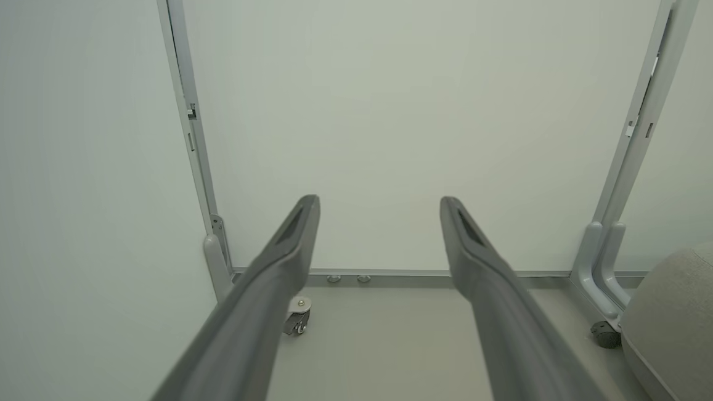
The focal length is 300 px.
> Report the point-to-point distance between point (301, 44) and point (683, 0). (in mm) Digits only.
751
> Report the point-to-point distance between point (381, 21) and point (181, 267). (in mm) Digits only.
570
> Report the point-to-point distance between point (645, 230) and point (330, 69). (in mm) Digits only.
868
